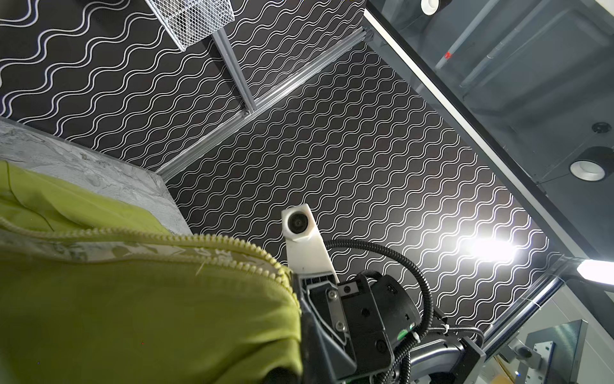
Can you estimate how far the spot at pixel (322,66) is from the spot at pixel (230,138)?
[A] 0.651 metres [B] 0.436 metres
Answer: [B]
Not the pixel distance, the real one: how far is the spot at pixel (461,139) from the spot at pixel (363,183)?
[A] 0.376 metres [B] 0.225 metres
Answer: [A]
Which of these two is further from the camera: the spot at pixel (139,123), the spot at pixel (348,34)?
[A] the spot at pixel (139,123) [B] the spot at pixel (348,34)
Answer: [B]
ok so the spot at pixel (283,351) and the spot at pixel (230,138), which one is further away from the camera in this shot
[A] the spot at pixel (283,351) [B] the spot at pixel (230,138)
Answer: [B]
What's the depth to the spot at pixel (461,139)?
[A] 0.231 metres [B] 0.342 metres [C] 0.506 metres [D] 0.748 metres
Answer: [D]
